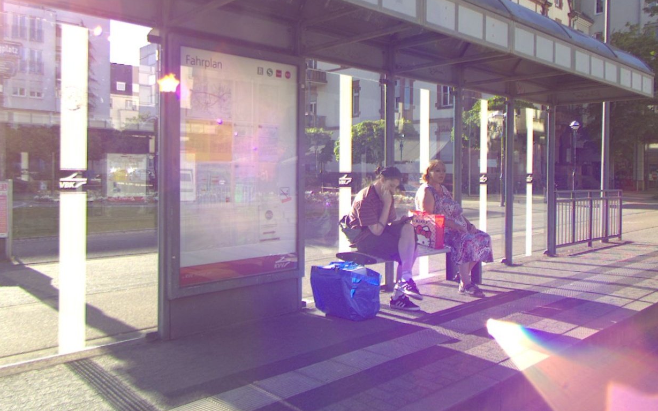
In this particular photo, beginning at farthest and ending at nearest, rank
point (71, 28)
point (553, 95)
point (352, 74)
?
point (553, 95) > point (352, 74) > point (71, 28)

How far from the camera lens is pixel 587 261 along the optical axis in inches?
290

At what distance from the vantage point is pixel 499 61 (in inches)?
274

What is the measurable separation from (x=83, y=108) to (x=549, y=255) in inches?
273

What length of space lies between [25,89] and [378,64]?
48984 mm

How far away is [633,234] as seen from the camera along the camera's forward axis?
10.8m

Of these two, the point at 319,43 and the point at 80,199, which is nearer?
the point at 80,199

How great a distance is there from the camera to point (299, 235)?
4699mm

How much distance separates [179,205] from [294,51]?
1741 millimetres

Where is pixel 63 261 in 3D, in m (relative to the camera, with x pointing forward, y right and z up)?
(8.44, -4.33, -0.88)

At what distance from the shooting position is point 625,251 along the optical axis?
8369mm

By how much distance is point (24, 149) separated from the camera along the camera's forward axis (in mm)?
28473

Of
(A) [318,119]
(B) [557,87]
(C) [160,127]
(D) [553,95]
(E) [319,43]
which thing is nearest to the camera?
(C) [160,127]

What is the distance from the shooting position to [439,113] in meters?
38.2

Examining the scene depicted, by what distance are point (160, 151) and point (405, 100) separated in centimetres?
3725

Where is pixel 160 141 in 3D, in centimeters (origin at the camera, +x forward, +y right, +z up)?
(382, -124, 46)

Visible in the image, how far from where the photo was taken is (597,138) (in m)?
40.4

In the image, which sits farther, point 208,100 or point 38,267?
point 38,267

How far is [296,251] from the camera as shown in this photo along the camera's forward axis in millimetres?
8981

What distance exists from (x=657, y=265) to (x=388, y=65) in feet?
13.8

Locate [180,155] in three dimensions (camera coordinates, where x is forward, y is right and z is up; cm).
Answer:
(378, -108, 35)

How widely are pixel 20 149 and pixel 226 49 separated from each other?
96.7 feet
